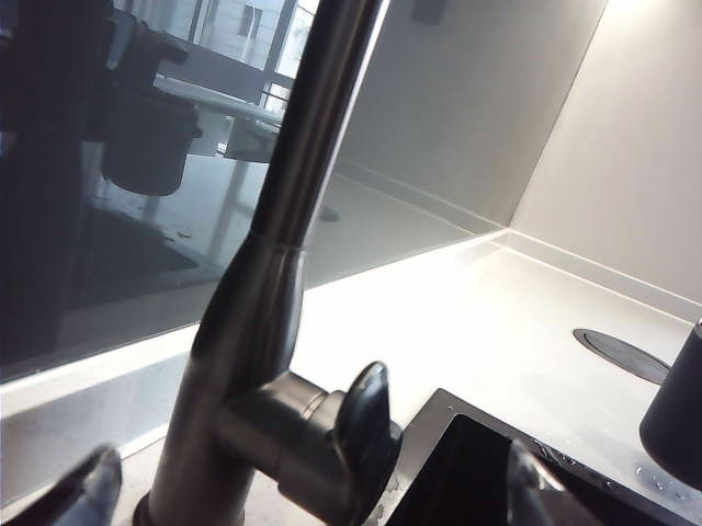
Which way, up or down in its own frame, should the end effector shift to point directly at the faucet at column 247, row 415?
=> Down
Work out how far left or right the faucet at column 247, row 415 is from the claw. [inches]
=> Left: 1.4 in
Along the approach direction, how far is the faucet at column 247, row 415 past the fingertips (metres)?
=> 0.074 m
